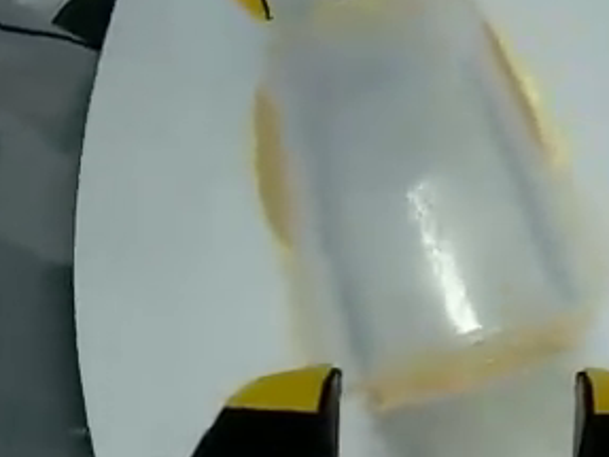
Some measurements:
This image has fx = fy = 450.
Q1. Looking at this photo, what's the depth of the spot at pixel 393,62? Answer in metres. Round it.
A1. 0.27

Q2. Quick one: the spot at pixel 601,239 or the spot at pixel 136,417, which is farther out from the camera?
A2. spot at pixel 136,417

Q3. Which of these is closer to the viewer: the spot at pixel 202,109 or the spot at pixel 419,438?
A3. spot at pixel 419,438

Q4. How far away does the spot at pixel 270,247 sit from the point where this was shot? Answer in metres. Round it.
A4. 0.26

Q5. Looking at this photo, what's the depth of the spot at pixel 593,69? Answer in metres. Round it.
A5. 0.21

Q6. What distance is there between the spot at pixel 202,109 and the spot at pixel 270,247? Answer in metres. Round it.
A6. 0.13

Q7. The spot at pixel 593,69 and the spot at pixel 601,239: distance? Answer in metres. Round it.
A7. 0.11

